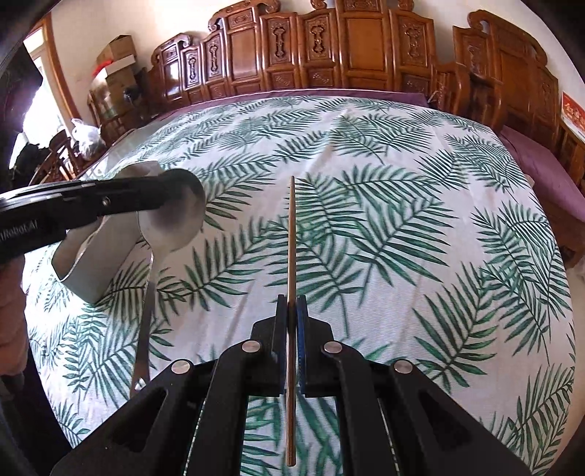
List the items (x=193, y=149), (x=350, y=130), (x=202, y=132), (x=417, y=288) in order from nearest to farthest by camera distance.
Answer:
(x=417, y=288)
(x=350, y=130)
(x=193, y=149)
(x=202, y=132)

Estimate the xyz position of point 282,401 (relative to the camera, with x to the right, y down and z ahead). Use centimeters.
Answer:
(-0.6, 9.7, 11.9)

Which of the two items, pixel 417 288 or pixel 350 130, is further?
pixel 350 130

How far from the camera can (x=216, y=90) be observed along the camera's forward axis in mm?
1175

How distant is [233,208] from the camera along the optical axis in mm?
240

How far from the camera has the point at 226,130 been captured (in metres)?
0.411

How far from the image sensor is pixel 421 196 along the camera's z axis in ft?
0.686

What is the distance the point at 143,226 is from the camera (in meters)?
0.114

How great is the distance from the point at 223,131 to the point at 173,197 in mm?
364

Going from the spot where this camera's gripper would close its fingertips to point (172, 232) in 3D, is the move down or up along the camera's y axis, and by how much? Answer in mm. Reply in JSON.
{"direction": "up", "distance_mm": 46}

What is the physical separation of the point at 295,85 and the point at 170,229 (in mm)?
1235

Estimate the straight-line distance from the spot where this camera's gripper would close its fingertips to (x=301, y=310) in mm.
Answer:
26

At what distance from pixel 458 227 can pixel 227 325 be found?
226 millimetres

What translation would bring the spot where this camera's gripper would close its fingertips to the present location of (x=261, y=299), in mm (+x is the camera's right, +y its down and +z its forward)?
(-23, 3, 38)

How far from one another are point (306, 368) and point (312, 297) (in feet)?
0.302

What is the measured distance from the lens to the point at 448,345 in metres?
0.118

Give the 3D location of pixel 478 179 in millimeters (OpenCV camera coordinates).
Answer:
(251, -90, 213)

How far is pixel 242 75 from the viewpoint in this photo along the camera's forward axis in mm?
1056

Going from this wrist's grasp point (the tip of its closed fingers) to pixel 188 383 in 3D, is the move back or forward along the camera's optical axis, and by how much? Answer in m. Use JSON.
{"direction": "back", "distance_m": 0.071}

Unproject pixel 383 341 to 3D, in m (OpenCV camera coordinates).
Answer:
(0.062, 0.063, 0.132)

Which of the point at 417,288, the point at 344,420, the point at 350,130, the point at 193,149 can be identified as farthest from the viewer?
the point at 193,149

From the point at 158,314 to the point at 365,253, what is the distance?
0.618 feet

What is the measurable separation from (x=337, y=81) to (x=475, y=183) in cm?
102.5

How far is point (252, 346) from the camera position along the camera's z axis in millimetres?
78

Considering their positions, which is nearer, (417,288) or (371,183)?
(417,288)

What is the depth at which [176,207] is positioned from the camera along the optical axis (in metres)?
0.121
